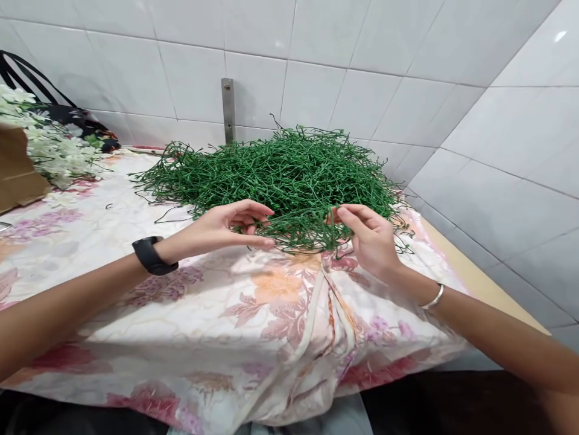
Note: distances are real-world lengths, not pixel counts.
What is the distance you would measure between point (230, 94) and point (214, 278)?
597 millimetres

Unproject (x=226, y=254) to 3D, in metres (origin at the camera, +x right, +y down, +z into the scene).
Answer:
(-0.094, 0.073, 0.281)

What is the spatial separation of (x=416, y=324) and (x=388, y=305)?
0.120ft

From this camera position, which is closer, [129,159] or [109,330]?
[109,330]

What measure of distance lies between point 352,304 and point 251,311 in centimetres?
12.0

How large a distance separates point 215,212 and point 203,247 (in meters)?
0.051

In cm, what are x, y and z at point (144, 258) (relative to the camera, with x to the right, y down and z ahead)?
(-13.7, 5.2, 17.7)

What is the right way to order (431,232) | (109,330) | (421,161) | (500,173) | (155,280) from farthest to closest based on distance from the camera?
(421,161) > (500,173) > (431,232) > (155,280) > (109,330)

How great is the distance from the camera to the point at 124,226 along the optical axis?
0.991 ft

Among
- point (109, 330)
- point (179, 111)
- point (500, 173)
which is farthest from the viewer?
point (179, 111)

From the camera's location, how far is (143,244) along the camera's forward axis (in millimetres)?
184

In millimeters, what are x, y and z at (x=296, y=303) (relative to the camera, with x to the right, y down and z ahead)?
(8, 134, 226)

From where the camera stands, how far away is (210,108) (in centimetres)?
52.4

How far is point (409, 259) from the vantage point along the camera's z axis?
0.323 meters

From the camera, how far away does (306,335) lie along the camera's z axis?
20.6cm

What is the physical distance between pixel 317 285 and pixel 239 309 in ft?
0.330

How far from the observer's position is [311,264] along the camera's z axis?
277 mm

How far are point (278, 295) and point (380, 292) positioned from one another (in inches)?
5.33

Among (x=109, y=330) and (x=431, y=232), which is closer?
(x=109, y=330)

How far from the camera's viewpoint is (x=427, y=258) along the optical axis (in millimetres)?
324

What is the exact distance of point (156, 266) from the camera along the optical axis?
0.179 m

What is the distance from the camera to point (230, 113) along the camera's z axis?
536 mm

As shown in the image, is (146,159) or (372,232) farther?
(146,159)
